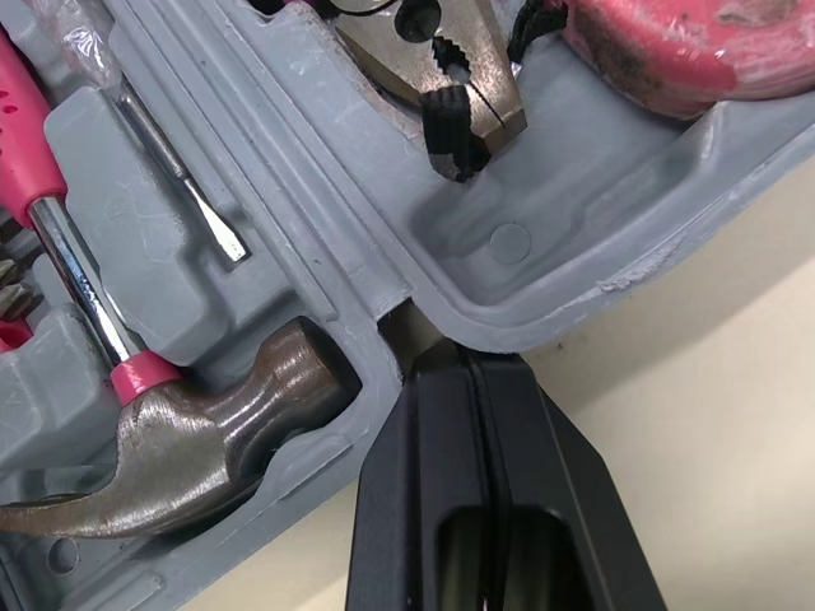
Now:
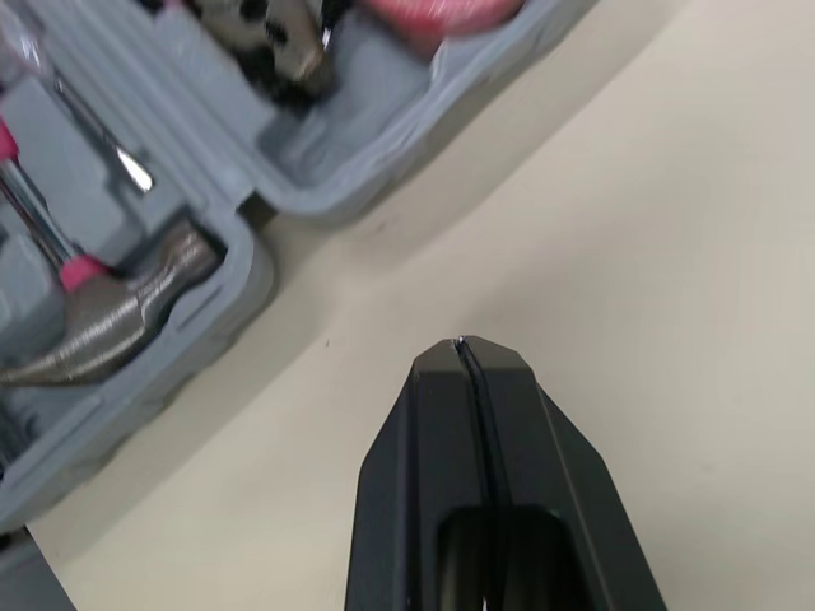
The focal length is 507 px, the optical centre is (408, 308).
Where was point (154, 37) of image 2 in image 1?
[266, 48]
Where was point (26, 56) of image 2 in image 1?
[84, 54]
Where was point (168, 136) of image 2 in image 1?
[281, 200]
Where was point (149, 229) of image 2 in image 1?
[238, 319]
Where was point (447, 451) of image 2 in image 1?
on the gripper
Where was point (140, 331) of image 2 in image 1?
[222, 480]
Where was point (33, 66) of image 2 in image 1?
[93, 69]
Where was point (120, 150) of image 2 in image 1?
[203, 202]
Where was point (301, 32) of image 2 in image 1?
[488, 65]
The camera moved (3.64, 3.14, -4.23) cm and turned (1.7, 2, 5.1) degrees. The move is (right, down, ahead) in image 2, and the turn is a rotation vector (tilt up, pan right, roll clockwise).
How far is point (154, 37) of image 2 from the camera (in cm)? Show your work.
In image 1: (266, 48)
Lens distortion: small
With the camera's turn undone = (266, 48) rotated by (-1.7, -2, -5.1) degrees = (227, 78)
Shift in x = 227 - 154 = 73 px
Pixels from centre = 227 - 408 = -181 px
Depth = (focal length × move right - pixels from centre × move ahead) / shift = (507 × 3.64 - (-181) × (-4.23)) / 73 = (1845.48 - 765.63) / 73 = 1079.85 / 73 = 14.8 cm
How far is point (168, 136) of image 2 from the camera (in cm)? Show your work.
In image 1: (281, 200)
Lens distortion: small
With the camera's turn undone = (281, 200) rotated by (-1.7, -2, -5.1) degrees = (254, 227)
Shift in y = 227 - 136 = 91 px
Pixels from centre = 227 - 308 = -81 px
Depth = (focal length × move down - pixels from centre × move ahead) / shift = (507 × 3.14 - (-81) × (-4.23)) / 91 = (1591.98 - 342.63) / 91 = 1249.35 / 91 = 13.7 cm
